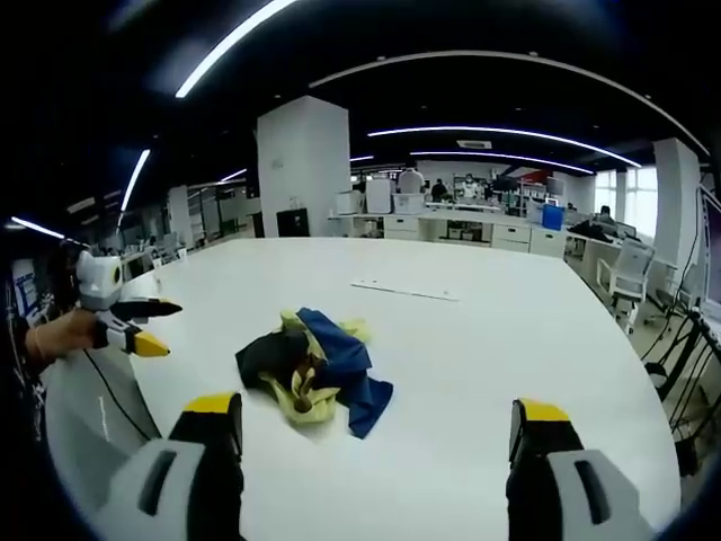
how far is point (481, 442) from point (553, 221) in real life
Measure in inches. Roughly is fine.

100 in

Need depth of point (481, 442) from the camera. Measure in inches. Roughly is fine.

8 in

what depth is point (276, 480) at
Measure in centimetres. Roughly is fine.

17 cm

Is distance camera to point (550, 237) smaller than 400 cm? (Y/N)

Y

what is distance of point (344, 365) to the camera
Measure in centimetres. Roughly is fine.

30 cm

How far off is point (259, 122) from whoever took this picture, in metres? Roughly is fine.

2.61 m

